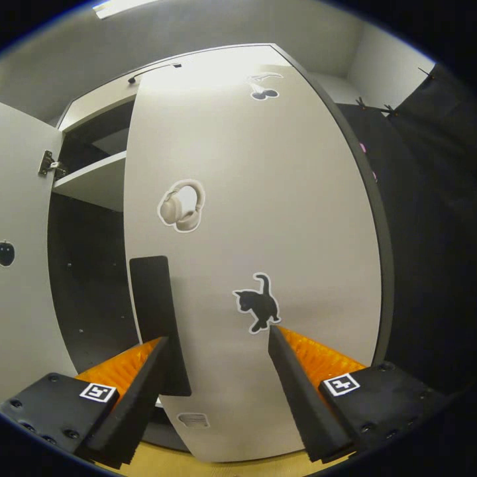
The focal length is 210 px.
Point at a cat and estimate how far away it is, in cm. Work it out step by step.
Location: (258, 301)
Opposite edges: (237, 309), (274, 297)
Apparent size = sqrt((274 - 237)^2 + (309 - 297)^2) = 39 px
Real size: about 3.5 cm
Depth = focal length * real size / apparent size = 210 * 3.5 / 39 = 18.8 cm
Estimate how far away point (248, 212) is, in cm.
18.9
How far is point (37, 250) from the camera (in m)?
0.28
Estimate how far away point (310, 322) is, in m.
0.17
